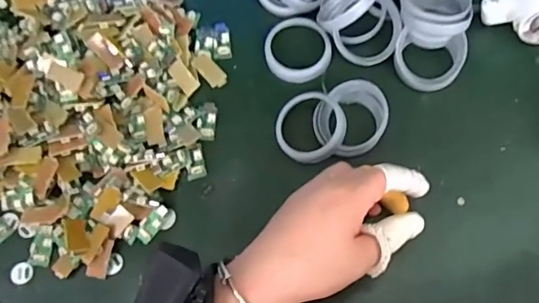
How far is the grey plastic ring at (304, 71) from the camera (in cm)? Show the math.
Opposite edges: (263, 50), (332, 50)
Real size ≈ 6.1 cm
Apparent size = 332 − 263 = 69 px
Focal length ≈ 500 px
Depth = focal length × real size ÷ apparent size = 500 × 6.1 ÷ 69 = 44.2 cm
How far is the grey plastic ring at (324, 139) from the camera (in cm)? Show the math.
Opposite edges: (310, 91), (310, 165)
Real size ≈ 6.1 cm
Apparent size = 165 − 91 = 74 px
Depth = focal length × real size ÷ apparent size = 500 × 6.1 ÷ 74 = 41.2 cm
